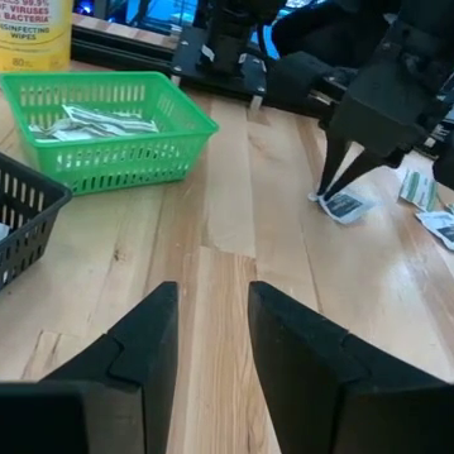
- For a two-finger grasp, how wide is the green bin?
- Approximately 15.0 centimetres.
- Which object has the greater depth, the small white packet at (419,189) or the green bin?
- The small white packet.
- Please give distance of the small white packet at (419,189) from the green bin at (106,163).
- Approximately 35.5 centimetres.
